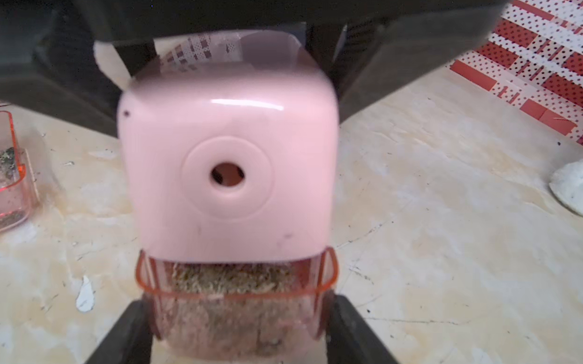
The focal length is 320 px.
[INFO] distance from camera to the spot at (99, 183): 19 cm.
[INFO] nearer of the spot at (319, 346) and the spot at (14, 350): The spot at (14, 350).
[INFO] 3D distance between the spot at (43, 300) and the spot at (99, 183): 7 cm.
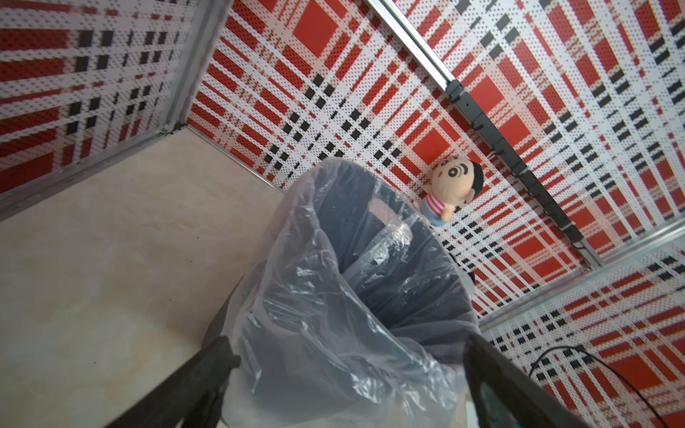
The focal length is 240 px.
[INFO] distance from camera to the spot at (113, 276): 31 cm.
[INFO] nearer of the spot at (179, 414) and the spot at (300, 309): The spot at (179, 414).
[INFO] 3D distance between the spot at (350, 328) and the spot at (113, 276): 34 cm.
